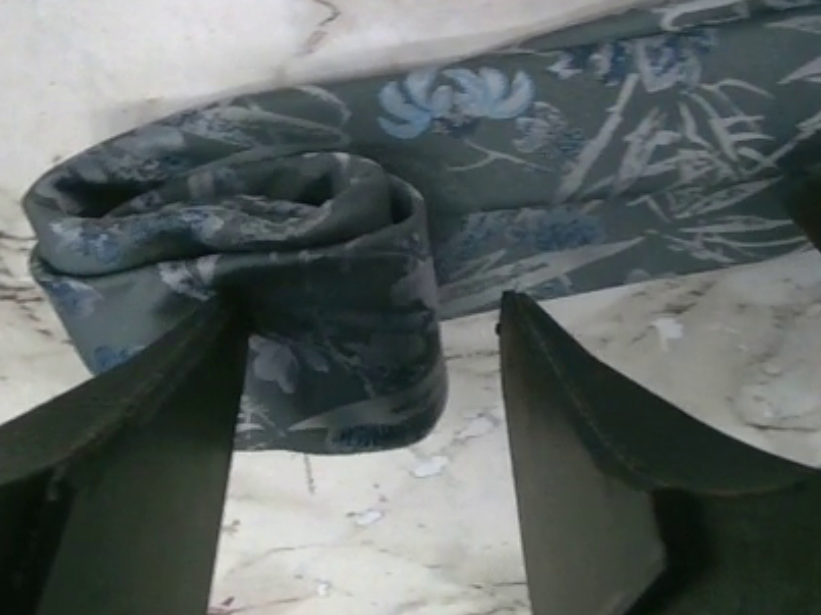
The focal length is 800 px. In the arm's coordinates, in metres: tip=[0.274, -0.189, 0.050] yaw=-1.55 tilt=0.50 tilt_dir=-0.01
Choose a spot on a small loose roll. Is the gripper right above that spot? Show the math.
Small loose roll: at (261, 251)
Spot straight below the gripper: (373, 310)
Gap right in the picture ≈ -0.020 m
Gap up in the picture ≈ 0.014 m
Picture right, in the arm's axes = (cos(yaw), sin(yaw)) = (cos(-1.55), sin(-1.55)) = (0.021, -1.000)
Picture up, in the arm's axes = (-sin(yaw), cos(yaw)) = (1.000, 0.021)
Move = gap right * picture right + gap up * picture up = -0.020 * (0.021, -1.000) + 0.014 * (1.000, 0.021) = (0.014, 0.020) m
Goal = tip + move = (0.274, -0.189) + (0.014, 0.020) = (0.288, -0.169) m
Distance to move = sqrt(0.014^2 + 0.020^2) = 0.024 m
Lined up (within 0.02 m)? 0.024 >= 0.02, so no
